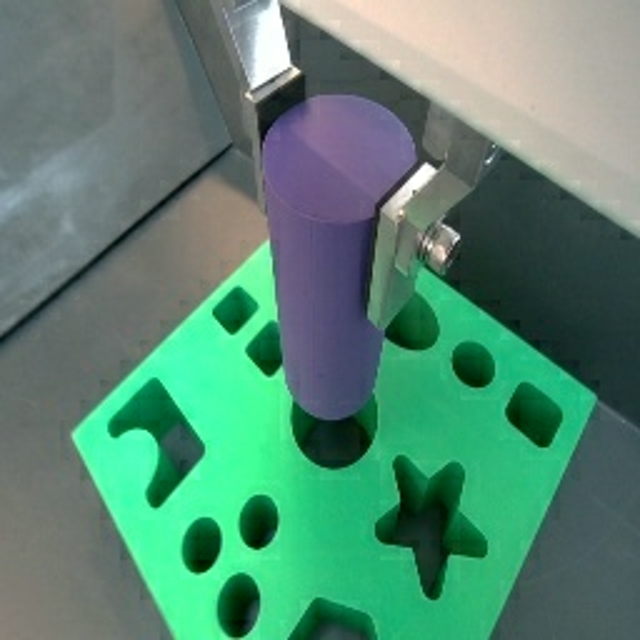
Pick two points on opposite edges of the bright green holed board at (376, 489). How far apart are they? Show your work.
Real size ≈ 24.5 cm
Edges: (130, 377), (524, 557)
Apparent size = √((524 - 130)² + (557 - 377)²) = 433 px
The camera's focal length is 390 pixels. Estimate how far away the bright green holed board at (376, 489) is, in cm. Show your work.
Depth = focal length · real size / apparent size = 390 · 24.5 / 433 = 22.1 cm
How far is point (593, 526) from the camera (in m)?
0.242
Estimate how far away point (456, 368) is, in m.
0.269
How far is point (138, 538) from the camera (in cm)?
21.2
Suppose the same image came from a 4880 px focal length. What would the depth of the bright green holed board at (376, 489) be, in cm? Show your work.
Depth = focal length · real size / apparent size = 4880 · 24.5 / 433 = 276.1 cm
